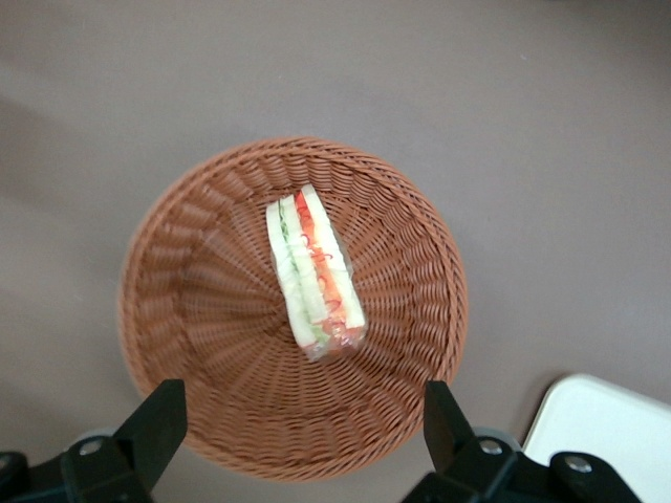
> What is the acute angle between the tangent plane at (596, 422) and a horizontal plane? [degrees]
0
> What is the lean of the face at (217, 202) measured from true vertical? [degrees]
32
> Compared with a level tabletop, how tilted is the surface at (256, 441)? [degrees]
57
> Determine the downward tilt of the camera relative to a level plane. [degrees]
87
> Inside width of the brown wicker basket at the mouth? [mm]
273
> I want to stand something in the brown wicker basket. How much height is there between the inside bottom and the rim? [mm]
46
